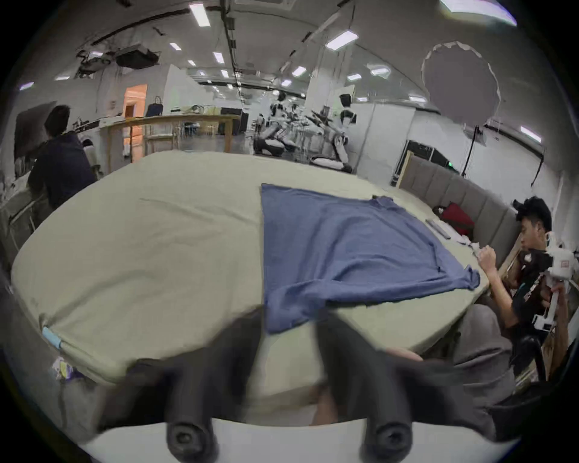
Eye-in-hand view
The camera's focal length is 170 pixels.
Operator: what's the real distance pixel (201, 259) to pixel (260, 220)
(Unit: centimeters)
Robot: About 16.2 cm.
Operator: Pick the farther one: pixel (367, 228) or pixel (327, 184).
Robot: Pixel (327, 184).
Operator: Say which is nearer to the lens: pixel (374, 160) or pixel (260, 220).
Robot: Pixel (260, 220).
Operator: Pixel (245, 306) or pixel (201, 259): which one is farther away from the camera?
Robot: Pixel (201, 259).
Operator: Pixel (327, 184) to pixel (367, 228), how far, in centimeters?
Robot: About 39.5 cm.
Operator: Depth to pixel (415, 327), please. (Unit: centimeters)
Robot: About 19.8 cm.
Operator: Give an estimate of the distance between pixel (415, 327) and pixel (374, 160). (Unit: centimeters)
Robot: About 349.4 cm.
